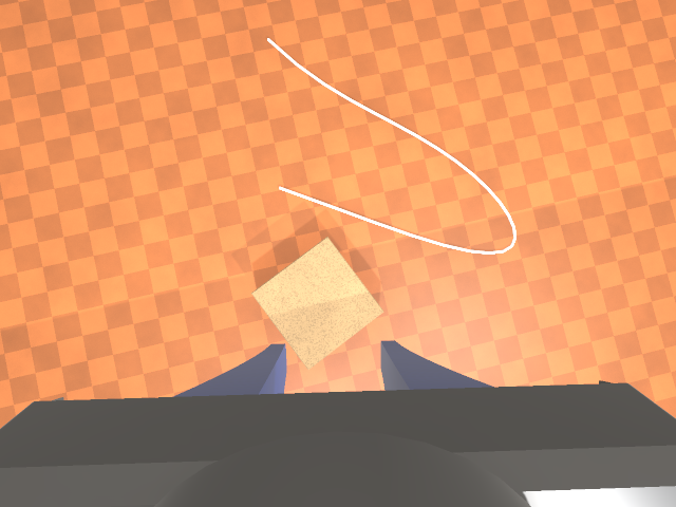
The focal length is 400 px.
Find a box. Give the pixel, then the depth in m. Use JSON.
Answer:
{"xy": [317, 302], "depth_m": 0.374}

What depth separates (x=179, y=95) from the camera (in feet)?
1.373

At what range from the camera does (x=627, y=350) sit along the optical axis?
16.59 inches

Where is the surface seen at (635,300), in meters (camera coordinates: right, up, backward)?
(0.313, -0.050, -0.426)

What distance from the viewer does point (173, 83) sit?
16.49 inches

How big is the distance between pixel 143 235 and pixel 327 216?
0.615ft

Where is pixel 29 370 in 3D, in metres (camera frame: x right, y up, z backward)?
(-0.301, -0.114, -0.393)

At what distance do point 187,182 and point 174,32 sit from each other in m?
0.160

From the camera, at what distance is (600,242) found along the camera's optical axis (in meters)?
0.428

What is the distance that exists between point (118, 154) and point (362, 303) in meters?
0.289

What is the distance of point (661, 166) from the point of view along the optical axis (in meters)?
0.437

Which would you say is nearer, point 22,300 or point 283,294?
point 283,294

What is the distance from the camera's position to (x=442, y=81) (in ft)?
1.418

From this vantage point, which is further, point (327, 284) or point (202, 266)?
point (202, 266)

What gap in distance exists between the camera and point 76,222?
1.328 feet

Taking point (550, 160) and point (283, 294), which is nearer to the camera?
point (283, 294)

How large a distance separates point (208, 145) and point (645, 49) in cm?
48.8

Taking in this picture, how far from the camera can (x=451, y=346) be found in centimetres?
41.3
